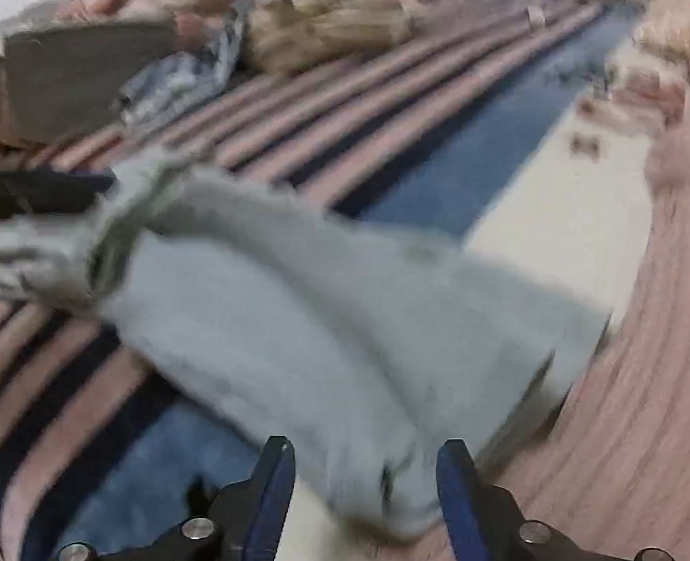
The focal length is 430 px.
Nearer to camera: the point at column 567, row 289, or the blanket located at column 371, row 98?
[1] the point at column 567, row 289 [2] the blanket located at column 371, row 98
[1] the point at column 567, row 289
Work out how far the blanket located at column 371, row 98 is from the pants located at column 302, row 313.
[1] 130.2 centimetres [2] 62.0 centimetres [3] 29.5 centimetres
[3] 29.5 centimetres
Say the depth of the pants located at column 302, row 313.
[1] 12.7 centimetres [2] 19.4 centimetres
[2] 19.4 centimetres
